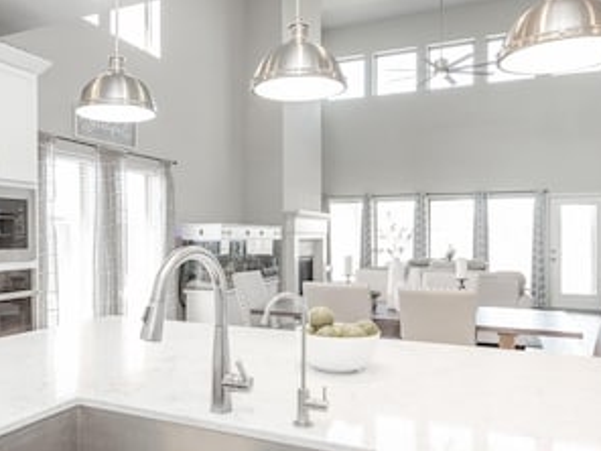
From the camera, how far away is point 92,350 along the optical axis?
184 centimetres

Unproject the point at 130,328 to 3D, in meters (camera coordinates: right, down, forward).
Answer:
(-0.72, 0.43, 2.28)

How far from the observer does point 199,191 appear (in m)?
6.72

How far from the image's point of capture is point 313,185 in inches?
356

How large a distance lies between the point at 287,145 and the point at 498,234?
3931mm

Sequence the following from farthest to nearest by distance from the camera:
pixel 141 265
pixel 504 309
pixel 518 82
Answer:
pixel 518 82 > pixel 141 265 > pixel 504 309

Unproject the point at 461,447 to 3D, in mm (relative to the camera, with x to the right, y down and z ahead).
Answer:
(298, 422, 1100)

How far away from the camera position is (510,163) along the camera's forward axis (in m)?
9.39

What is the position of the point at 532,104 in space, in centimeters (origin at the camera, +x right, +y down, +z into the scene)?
(356, -187, 932)

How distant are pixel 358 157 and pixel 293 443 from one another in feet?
30.0

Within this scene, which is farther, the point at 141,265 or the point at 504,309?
the point at 141,265

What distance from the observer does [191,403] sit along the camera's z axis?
1.31 m

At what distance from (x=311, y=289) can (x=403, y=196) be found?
5.86m

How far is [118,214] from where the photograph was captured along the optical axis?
499 centimetres

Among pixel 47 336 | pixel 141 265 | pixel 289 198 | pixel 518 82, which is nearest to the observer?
pixel 47 336

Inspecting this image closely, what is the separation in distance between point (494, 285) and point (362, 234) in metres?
4.74

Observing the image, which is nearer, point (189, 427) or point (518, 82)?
point (189, 427)

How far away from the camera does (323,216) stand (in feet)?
28.6

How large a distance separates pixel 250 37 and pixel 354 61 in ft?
9.15

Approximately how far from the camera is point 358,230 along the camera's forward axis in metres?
10.0

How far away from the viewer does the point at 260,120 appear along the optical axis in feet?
25.4

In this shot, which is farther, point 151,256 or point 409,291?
point 151,256

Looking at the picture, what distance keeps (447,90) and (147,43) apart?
5.50 meters
